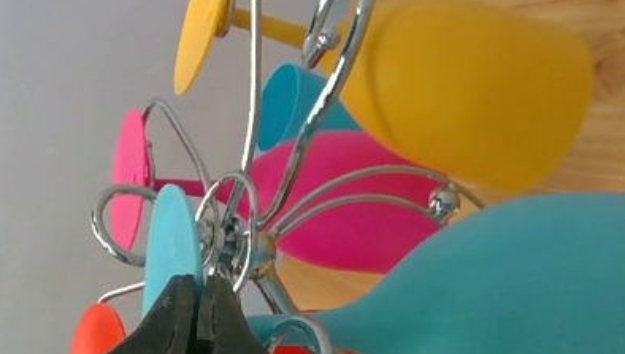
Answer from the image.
Tell me the distance between the point at (471, 173) and the point at (19, 259). (Unit: inches) Reply in plain English. Taking depth into account, the point at (471, 173) and the point at (19, 259) are 26.1 inches apart.
Between the point at (235, 34) and the point at (570, 3), how far is it (inches)? Reply in plain English. The estimated distance from the point at (235, 34) to the point at (570, 3) is 17.7 inches.
What's the range from the camera to the point at (570, 3) (inches)? Reply in plain English. The distance from the camera to the point at (570, 3) comes out to 22.8 inches.
Which is nearer to us in this shot, the point at (471, 173) or the point at (555, 277)? Reply in plain English. Of the point at (471, 173) and the point at (555, 277), nearest the camera position is the point at (555, 277).
What's the additional depth of the point at (19, 259) compared with the point at (509, 5) (inches)? Reply in plain English. The depth of the point at (19, 259) minus the depth of the point at (509, 5) comes out to 6.3 inches.
Which is more close to camera, the point at (235, 34) or the point at (410, 319)? Reply in plain English. Comparing the point at (235, 34) and the point at (410, 319), the smaller distance from the camera belongs to the point at (410, 319).
